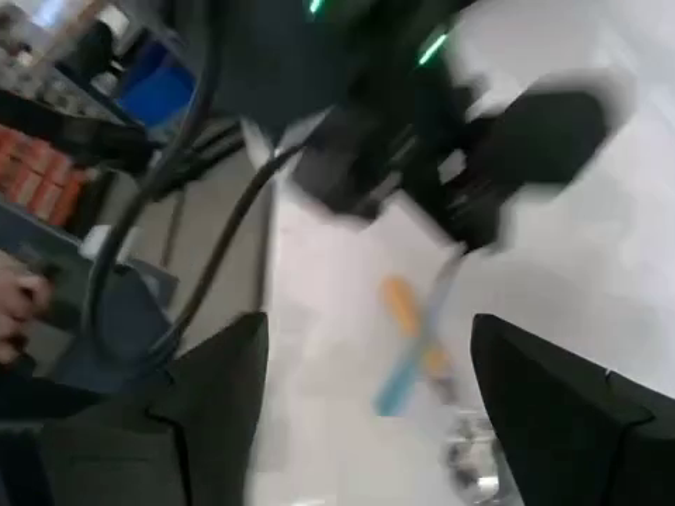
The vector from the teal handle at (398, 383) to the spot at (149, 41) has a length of 106.3 inches.
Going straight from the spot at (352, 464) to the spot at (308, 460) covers 1.6 inches.
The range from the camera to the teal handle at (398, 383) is 13.0 inches.
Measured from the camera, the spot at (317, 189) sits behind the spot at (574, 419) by 5.3 inches.
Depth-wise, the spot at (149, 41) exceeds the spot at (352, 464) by 84.6 inches.
